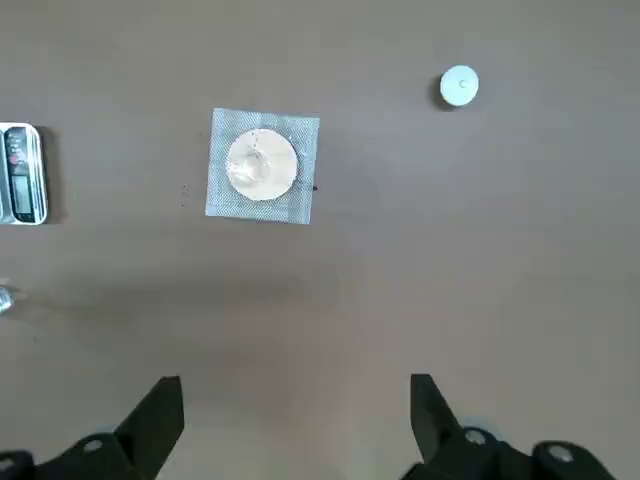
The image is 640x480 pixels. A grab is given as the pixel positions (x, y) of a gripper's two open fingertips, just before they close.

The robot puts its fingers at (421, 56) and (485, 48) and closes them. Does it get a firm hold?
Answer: No

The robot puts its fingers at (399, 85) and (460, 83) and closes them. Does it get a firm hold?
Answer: No

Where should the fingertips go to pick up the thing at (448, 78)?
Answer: [[439, 68], [466, 111]]

